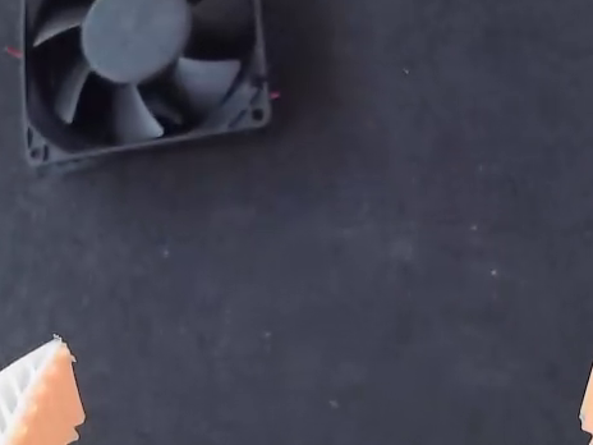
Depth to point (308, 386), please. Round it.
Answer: 0.27 meters.
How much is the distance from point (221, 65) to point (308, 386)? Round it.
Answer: 0.13 meters.
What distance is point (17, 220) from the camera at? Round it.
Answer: 0.27 meters.
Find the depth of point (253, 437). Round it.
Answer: 0.27 meters.
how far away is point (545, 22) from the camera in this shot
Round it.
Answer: 0.27 meters.
